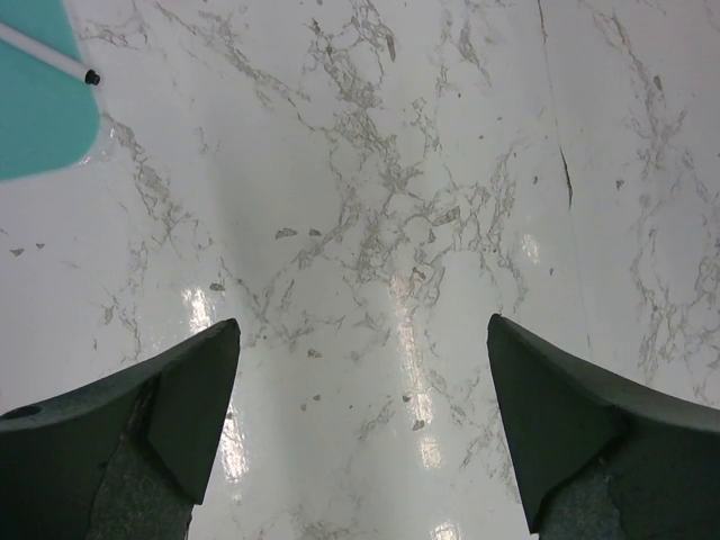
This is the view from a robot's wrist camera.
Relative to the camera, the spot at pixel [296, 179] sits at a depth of 32.2cm.
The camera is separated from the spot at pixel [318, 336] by 33.1cm.
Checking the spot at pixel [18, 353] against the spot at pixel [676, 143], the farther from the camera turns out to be the spot at pixel [676, 143].
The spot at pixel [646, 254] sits 39.8cm from the camera.
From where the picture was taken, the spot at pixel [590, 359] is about 38.9cm away.
